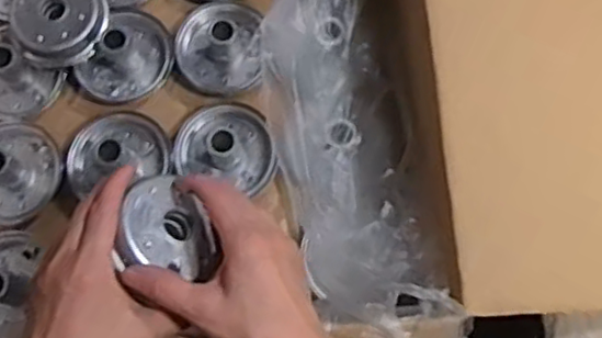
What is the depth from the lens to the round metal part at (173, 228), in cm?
51.2
